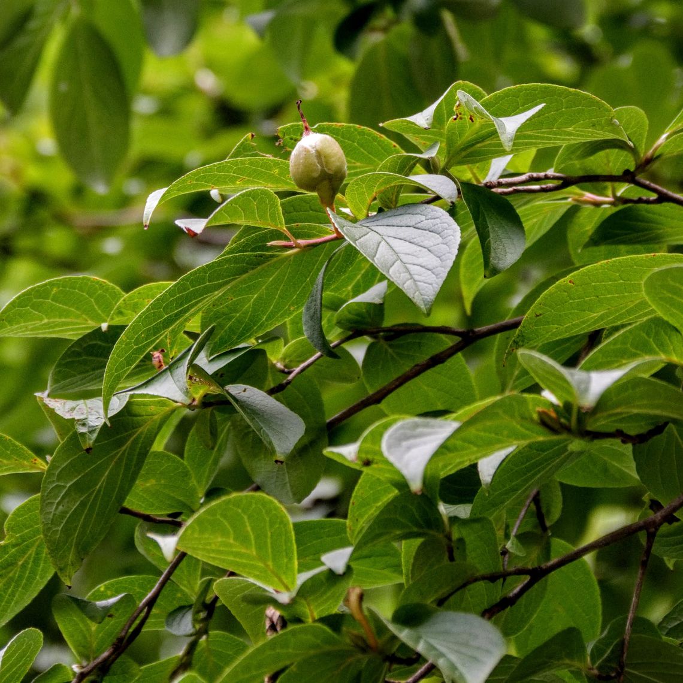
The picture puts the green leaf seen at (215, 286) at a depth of 36.8 centimeters.
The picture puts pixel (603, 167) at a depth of 42.6 centimeters.
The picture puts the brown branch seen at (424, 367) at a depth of 40.9 centimeters.
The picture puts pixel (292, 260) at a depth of 38.1 centimeters.
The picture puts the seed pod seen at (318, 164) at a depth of 35.4 centimeters.
